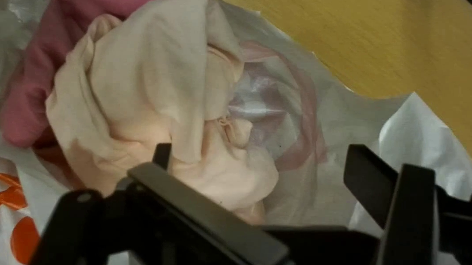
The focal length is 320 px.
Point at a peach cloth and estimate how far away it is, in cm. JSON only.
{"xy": [147, 77], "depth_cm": 22.1}
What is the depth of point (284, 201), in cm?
33.9
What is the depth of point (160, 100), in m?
0.222
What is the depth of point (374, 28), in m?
0.381
